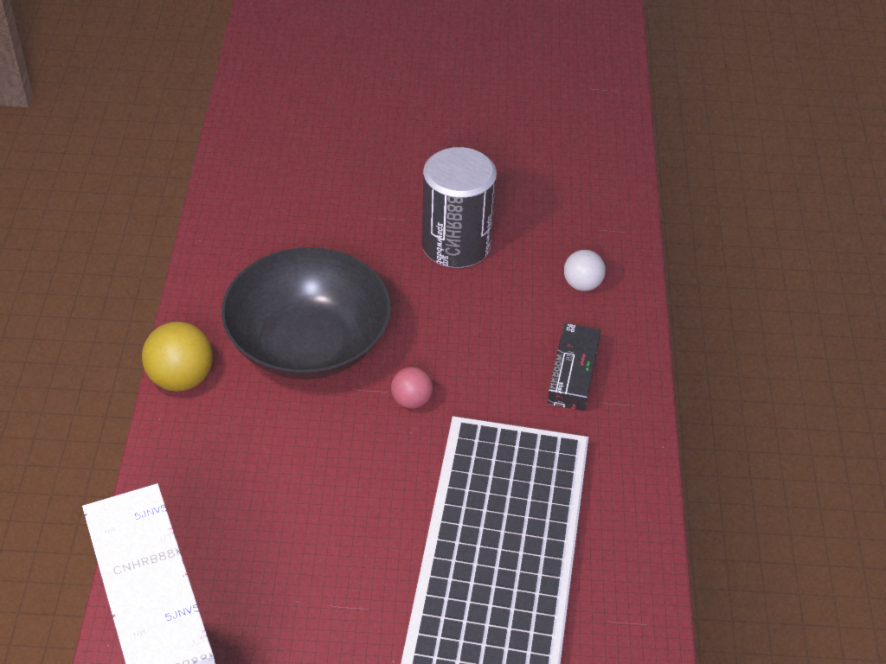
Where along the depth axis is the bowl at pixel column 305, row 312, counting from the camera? approx. 1.43 metres
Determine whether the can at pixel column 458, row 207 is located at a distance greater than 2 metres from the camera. nope
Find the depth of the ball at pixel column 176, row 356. approx. 1.31 metres
